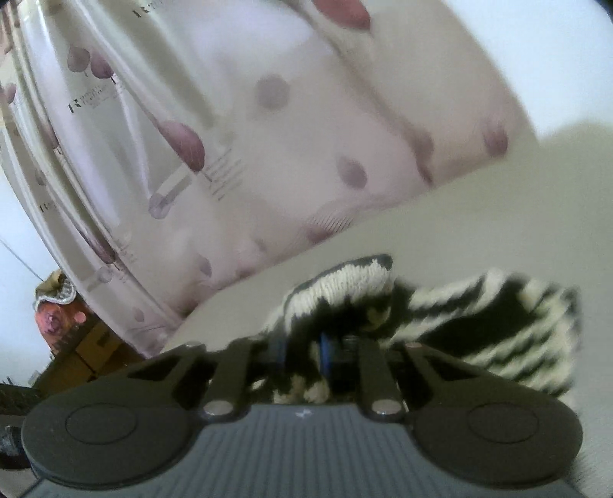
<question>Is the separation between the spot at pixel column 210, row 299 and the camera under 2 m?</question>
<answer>Yes.</answer>
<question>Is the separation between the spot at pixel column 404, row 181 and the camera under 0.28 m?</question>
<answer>No.</answer>
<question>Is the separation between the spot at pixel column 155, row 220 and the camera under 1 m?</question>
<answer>Yes.</answer>
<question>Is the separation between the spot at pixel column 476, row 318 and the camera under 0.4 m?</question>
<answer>Yes.</answer>
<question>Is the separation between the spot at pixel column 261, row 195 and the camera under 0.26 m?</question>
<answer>No.</answer>
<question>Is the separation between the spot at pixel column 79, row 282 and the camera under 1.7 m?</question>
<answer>Yes.</answer>
